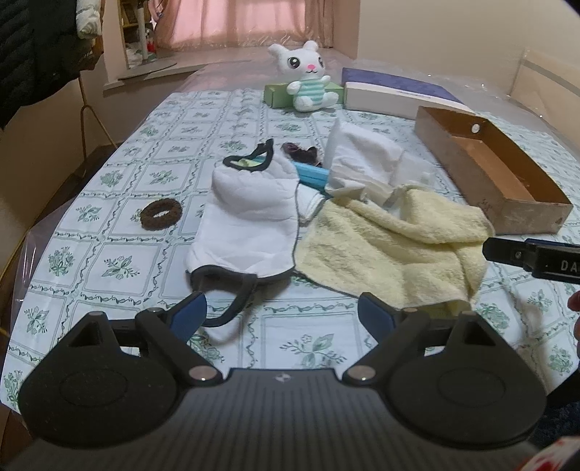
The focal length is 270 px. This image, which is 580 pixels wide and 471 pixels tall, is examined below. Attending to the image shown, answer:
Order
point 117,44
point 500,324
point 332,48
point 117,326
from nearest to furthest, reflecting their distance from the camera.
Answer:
point 117,326
point 500,324
point 117,44
point 332,48

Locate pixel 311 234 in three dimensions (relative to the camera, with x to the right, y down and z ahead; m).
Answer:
(0.031, 0.005, 0.295)

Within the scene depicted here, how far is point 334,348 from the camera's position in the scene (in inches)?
8.24

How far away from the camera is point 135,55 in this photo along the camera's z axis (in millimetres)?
1312

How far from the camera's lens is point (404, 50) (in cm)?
114.0

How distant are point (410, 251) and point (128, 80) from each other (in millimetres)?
1641

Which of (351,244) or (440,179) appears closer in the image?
(351,244)

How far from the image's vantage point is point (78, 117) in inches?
42.18

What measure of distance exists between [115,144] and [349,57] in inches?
58.98

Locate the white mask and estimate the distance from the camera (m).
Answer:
(250,214), 0.292 m

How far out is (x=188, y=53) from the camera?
162.5 centimetres

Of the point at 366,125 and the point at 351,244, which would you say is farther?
the point at 366,125

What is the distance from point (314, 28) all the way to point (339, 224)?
200.4 cm

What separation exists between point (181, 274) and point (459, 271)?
0.278m

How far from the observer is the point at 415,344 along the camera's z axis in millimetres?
72

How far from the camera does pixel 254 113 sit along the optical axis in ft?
1.856

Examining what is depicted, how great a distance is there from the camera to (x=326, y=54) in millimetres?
1374

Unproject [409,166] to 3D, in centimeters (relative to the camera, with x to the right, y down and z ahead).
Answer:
(15.6, -7.8, 30.1)

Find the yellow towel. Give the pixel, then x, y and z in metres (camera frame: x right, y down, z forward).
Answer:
(392, 246), at (0.111, 0.017, 0.261)
